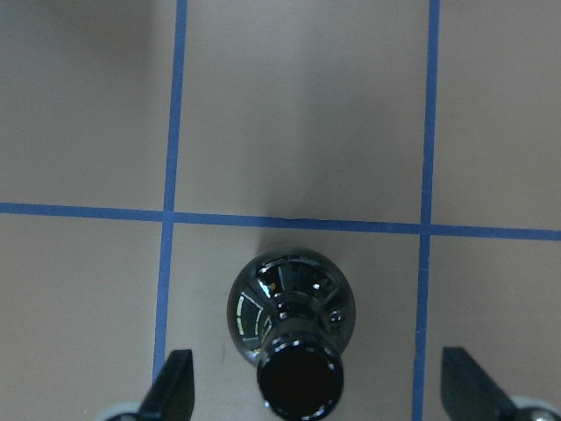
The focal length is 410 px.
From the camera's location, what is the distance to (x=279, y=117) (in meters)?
0.382

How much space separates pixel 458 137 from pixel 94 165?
0.344m

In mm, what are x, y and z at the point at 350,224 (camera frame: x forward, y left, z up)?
(380, -62, -14)

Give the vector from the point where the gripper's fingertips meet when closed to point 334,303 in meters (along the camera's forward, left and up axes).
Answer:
(0.063, -0.016, 0.006)

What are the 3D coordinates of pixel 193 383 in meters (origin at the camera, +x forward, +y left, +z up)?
(0.150, 0.034, -0.065)

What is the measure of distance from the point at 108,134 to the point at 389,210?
0.273 m

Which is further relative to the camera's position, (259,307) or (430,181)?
(430,181)

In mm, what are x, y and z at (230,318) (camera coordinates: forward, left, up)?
(236, 31, -64)

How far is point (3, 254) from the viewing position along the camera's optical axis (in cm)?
37.6

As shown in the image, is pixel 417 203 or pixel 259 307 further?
pixel 417 203

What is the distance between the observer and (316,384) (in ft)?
0.421

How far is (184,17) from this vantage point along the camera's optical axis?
0.384m

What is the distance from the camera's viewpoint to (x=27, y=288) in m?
0.375

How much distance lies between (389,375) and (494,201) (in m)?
0.190

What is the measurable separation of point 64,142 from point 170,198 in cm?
11.3

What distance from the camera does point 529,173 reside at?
0.382 m

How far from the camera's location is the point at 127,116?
381 mm

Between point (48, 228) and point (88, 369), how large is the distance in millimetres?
136

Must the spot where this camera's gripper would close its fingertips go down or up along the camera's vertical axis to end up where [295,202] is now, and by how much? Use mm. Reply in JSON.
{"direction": "up", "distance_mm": 65}

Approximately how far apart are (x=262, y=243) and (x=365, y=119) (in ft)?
0.496

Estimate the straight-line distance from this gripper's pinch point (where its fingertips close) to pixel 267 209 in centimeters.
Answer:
22.8

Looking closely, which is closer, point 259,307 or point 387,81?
point 259,307

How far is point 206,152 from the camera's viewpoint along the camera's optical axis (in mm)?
380

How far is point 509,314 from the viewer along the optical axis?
37.8 centimetres

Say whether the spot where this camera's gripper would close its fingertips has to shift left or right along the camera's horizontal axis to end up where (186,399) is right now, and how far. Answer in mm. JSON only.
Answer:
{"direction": "left", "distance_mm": 45}
